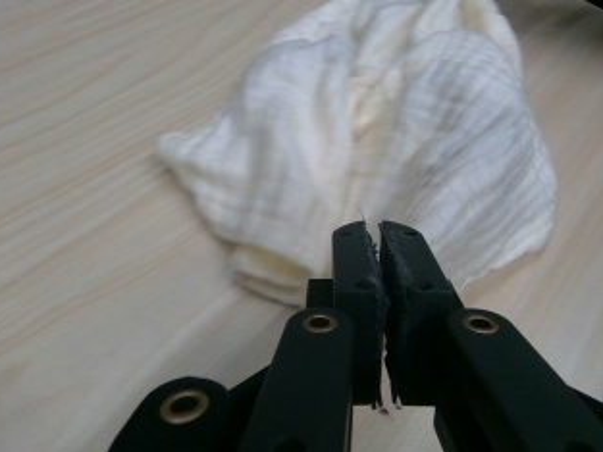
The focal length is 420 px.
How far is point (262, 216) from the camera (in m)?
0.168
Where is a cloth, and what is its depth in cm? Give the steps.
Pixel: (382, 116)
Endpoints: (165, 165), (539, 134)
Size in the image = √((539 - 165)² + (165 - 134)²) = 375 px
Actual size ≈ 16.9 cm
Distance = focal length · actual size / size in the image = 420 · 16.9 / 375 = 18.9 cm
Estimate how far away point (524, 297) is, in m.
0.183
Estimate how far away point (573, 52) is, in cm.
28.6
